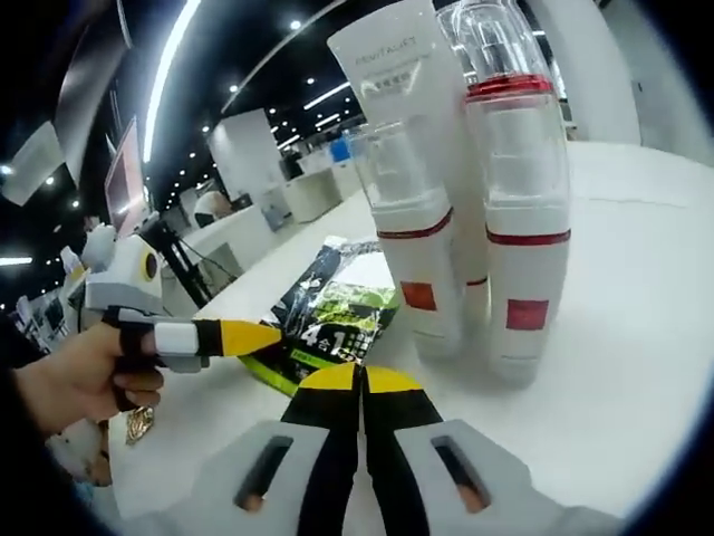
How far from the camera would you say the surface at (x=478, y=334) is? Use m. Answer in JSON.

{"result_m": 0.169}

What's farther from the viewpoint: the surface at (x=396, y=428) or the surface at (x=202, y=415)? Answer in JSON.

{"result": "surface at (x=202, y=415)"}

Along the optical axis, what's the offset from the surface at (x=433, y=421) to the surface at (x=486, y=398)? Use m. Answer in JSON.

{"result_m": 0.054}

